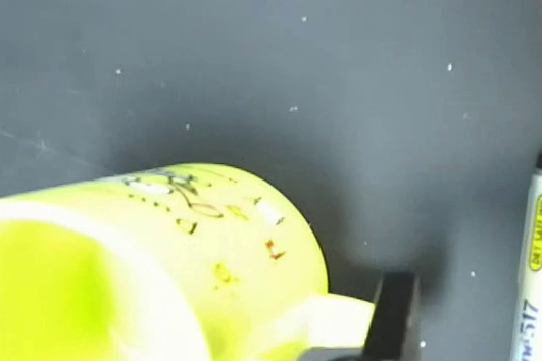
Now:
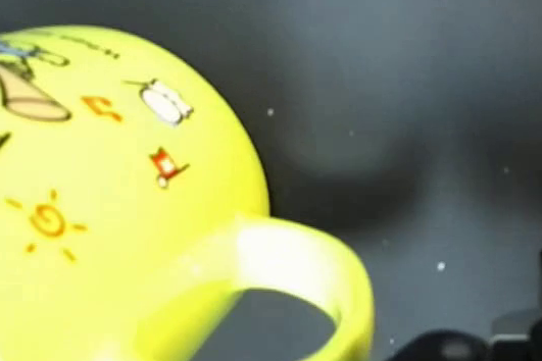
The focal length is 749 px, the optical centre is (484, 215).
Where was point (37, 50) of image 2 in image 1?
[191, 177]
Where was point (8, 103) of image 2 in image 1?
[191, 206]
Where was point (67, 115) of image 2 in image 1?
[221, 215]
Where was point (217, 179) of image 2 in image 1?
[300, 263]
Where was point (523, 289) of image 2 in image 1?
[502, 354]
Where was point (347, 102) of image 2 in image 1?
[384, 216]
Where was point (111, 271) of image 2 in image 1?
[250, 308]
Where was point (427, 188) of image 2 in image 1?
[436, 278]
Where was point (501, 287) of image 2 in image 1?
[486, 352]
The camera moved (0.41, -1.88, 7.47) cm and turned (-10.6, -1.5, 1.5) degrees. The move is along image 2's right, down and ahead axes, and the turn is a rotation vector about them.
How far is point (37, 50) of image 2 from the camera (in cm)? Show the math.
Same point in image 1: (191, 177)
Lens distortion: small
With the camera's turn undone = (191, 177) rotated by (10.6, 1.5, -1.5) degrees = (203, 44)
Disparity in x = 203 - 37 = 166 px
Pixels from centre = 203 - 484 = -281 px
Depth = (focal length × move right - pixels from centre × move ahead) / disparity = (749 × 0.41 - (-281) × 7.47) / 166 = (307.09 - (-2099.07)) / 166 = 2406.16 / 166 = 14.5 cm
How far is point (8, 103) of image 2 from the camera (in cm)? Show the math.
Same point in image 1: (191, 206)
Lens distortion: small
With the camera's turn undone = (191, 206) rotated by (10.6, 1.5, -1.5) degrees = (206, 74)
Disparity in x = 206 - 8 = 198 px
Pixels from centre = 206 - 484 = -278 px
Depth = (focal length × move right - pixels from centre × move ahead) / disparity = (749 × 0.41 - (-278) × 7.47) / 198 = (307.09 - (-2076.66)) / 198 = 2383.75 / 198 = 12.0 cm
